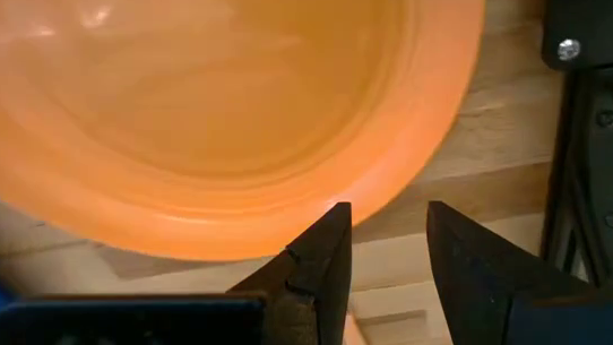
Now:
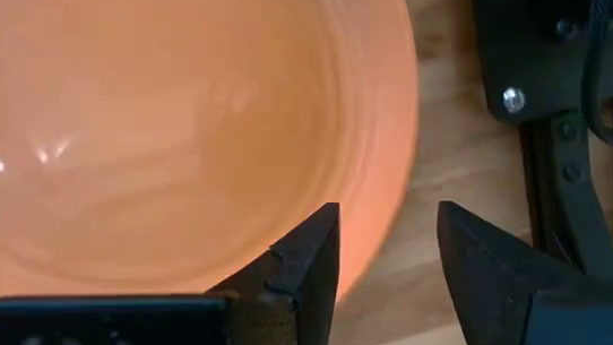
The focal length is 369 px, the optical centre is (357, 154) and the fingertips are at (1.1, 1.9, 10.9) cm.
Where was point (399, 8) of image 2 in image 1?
out of view
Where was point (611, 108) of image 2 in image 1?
out of view
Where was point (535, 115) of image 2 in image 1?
[585, 65]
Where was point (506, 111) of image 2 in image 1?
[558, 58]
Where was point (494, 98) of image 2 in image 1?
[550, 45]
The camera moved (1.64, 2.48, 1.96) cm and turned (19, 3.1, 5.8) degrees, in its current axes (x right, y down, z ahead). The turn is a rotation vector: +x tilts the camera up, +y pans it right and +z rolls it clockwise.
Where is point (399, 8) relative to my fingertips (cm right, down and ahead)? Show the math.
Same point in image 1: out of view, so can't triangulate
Estimated depth ~ 15.4 cm
Right of the camera = (x - centre x) * depth / focal length = (399 - 357) * 15.4 / 369 = 1.8 cm
Down from the camera = (y - centre y) * depth / focal length = (8 - 154) * 15.4 / 369 = -6.1 cm
Offset = (right, down, depth) - fingertips = (1.8, -6.1, 15.4) - (1.1, 1.9, 10.9) = (0.7, -8.0, 4.5) cm
Between the fingers? no
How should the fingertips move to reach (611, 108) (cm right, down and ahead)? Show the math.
Same point in image 1: out of view, so can't triangulate
Estimated depth ~ 19.3 cm
Right of the camera ~ 13.5 cm
Down from the camera ~ -2.5 cm
Offset = (right, down, depth) - fingertips = (13.5, -2.5, 19.3) - (1.1, 1.9, 10.9) = (12.4, -4.4, 8.4) cm
Between the fingers? no
